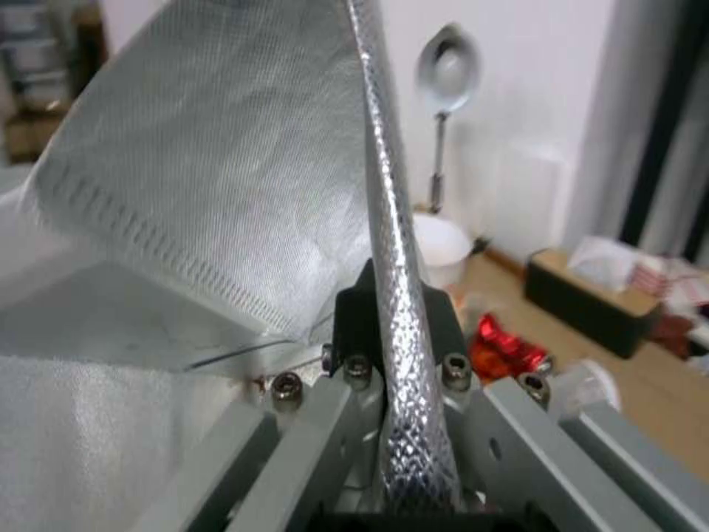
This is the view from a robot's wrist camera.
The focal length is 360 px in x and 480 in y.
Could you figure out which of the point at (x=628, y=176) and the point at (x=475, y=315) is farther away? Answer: point at (x=628, y=176)
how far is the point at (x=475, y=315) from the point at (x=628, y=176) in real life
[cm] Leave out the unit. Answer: 52.7
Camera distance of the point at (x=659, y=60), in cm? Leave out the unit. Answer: 76.7
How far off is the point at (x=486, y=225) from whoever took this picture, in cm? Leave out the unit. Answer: 100.8
